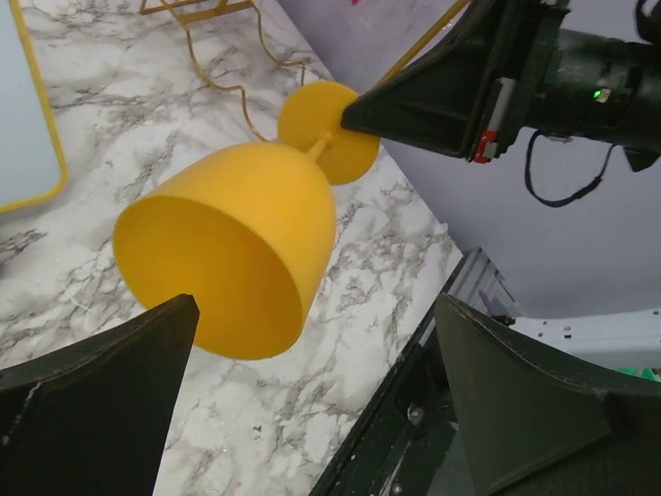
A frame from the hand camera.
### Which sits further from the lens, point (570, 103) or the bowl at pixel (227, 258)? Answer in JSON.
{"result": "point (570, 103)"}

